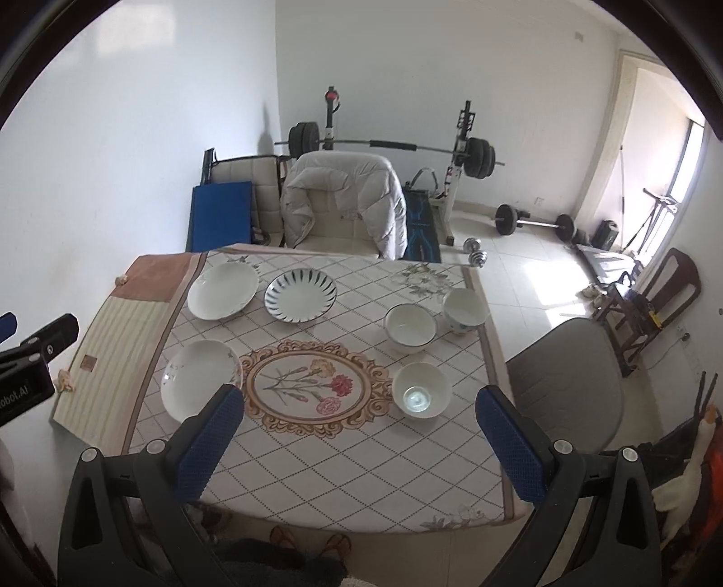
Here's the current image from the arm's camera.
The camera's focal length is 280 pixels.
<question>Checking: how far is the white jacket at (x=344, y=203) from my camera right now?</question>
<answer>From where the picture was taken, the white jacket at (x=344, y=203) is about 1.209 m away.</answer>
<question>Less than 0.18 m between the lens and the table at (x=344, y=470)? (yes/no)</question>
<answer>No.</answer>
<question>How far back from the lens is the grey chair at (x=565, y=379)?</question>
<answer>In camera coordinates, the grey chair at (x=565, y=379) has a depth of 0.553 m.</answer>
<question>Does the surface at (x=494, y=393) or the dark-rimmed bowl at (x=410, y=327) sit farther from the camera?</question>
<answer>Between the surface at (x=494, y=393) and the dark-rimmed bowl at (x=410, y=327), the more distant from the lens is the dark-rimmed bowl at (x=410, y=327).</answer>
